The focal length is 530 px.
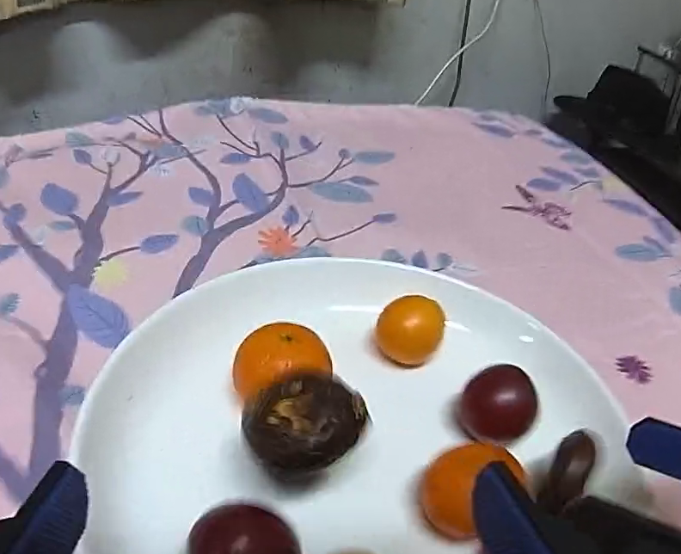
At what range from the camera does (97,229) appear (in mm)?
329

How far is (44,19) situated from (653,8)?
1461 mm

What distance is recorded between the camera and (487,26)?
41.41 inches

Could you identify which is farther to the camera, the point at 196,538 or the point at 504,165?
the point at 504,165

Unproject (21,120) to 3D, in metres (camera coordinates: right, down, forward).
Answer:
(-0.543, -0.289, 0.775)

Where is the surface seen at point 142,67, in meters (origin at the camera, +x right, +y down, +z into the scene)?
(-0.334, -0.374, 0.830)

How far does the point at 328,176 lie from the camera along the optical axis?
0.444m

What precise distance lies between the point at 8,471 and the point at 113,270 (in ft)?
0.472

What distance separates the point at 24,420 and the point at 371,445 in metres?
0.165

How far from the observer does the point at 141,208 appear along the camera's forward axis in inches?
14.00

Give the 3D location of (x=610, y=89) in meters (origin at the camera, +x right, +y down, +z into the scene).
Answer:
(0.625, -0.436, 1.049)

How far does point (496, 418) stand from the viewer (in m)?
0.226

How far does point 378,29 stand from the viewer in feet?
3.194

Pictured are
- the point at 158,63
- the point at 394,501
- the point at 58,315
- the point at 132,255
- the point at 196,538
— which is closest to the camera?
the point at 196,538

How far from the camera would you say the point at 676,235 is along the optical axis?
1.500ft

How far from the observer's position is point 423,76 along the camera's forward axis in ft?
3.534

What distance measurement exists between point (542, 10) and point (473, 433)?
1.178 metres

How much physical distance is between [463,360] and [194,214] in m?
0.204

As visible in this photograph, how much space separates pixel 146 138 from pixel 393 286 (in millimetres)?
273

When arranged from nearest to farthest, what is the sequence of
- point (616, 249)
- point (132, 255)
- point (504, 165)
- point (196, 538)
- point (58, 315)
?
point (196, 538) < point (58, 315) < point (132, 255) < point (616, 249) < point (504, 165)

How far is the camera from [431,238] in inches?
15.45

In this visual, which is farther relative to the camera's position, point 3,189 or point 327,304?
point 3,189
